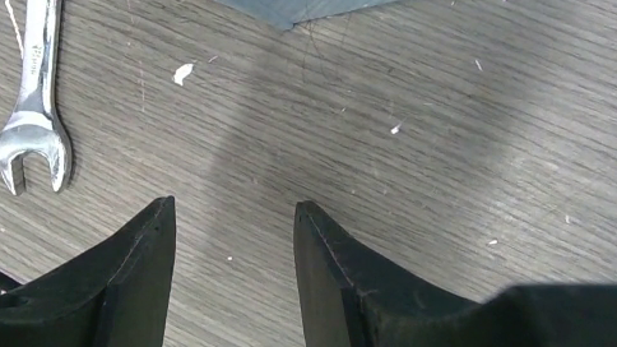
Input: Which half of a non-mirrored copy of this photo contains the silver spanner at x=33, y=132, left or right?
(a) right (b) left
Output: (b) left
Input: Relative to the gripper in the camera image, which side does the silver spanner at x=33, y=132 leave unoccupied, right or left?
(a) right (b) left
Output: (a) right
